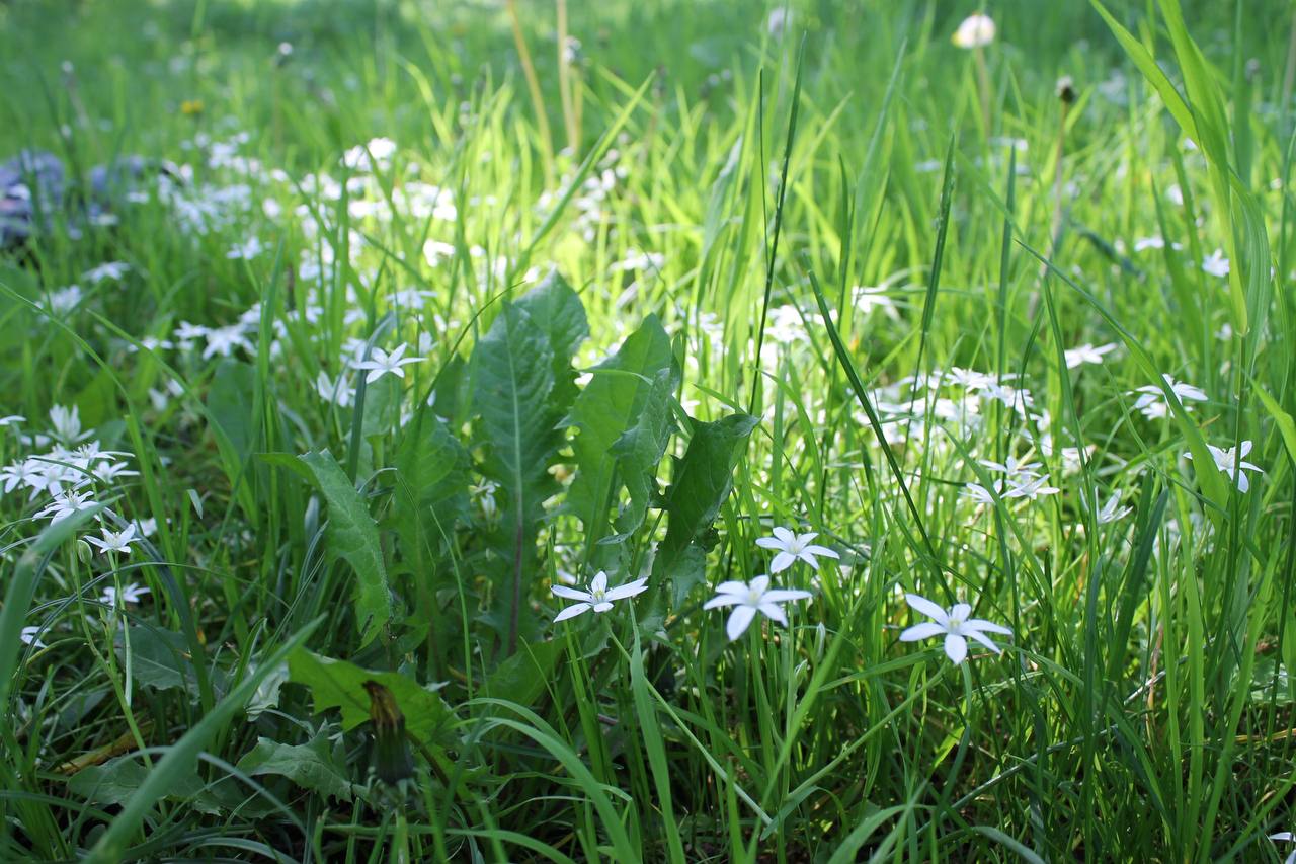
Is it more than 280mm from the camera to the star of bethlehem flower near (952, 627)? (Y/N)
Y
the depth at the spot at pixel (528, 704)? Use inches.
around 24.3in
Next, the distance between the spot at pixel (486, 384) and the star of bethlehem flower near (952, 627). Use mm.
around 272mm
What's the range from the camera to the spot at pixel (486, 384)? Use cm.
around 70.2cm
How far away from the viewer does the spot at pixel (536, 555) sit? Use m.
around 0.693m
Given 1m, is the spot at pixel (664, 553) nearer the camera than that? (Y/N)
Y
